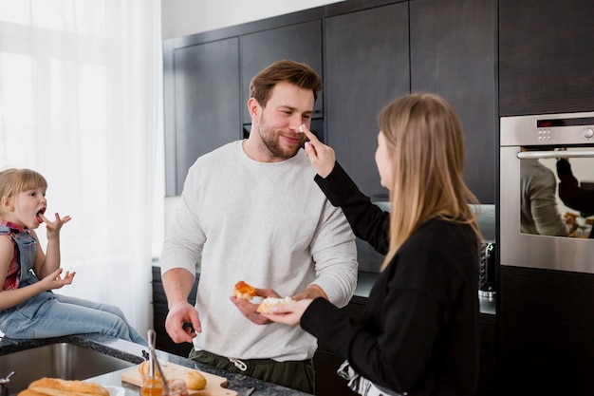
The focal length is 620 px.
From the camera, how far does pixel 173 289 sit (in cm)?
189

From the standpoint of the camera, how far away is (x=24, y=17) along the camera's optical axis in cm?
342

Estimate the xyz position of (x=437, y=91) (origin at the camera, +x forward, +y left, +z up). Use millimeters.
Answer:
(2980, -672, 507)

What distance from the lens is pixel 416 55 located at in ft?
10.0

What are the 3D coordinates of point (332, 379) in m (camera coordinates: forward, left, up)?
(3.15, -0.18, -0.91)

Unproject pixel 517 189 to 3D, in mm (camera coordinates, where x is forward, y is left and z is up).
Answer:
(2561, -904, 35)

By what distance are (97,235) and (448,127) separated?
2.98 meters

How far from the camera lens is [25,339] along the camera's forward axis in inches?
82.4

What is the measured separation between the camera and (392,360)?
1.24m

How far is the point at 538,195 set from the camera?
2516 mm

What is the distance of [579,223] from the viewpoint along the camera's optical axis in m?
2.43

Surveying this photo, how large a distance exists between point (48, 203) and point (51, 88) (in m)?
0.66

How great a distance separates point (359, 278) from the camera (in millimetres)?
3500

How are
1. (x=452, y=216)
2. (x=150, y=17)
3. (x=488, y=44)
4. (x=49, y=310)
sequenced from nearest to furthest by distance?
(x=452, y=216) < (x=49, y=310) < (x=488, y=44) < (x=150, y=17)

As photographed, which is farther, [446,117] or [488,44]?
[488,44]

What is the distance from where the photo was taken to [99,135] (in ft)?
12.5

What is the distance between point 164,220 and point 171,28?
54.4 inches

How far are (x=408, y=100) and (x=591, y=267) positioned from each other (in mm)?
1432

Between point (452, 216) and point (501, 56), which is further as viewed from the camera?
point (501, 56)

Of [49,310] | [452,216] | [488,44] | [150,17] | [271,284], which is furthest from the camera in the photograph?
[150,17]

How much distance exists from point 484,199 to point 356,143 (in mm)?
751

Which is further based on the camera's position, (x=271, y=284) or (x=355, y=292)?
(x=355, y=292)

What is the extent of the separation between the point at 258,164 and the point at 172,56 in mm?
2471
